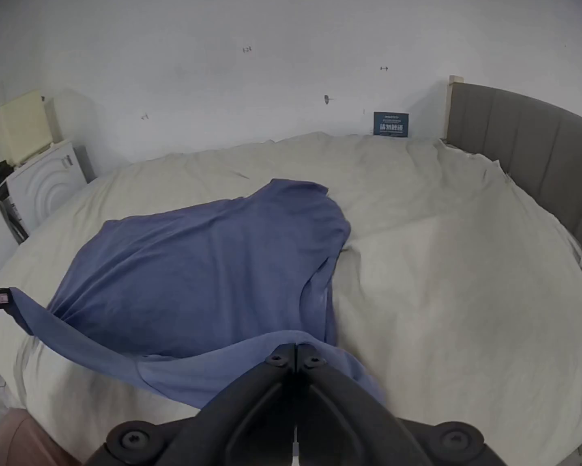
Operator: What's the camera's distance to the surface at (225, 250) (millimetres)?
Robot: 389 millimetres
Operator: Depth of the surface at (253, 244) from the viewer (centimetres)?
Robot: 38.4 centimetres
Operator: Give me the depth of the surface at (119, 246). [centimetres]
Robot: 44.3 centimetres
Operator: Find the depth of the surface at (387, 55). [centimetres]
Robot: 77.8 centimetres
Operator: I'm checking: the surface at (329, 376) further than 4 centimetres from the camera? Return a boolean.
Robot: true
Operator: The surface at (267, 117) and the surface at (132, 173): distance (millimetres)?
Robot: 706 millimetres
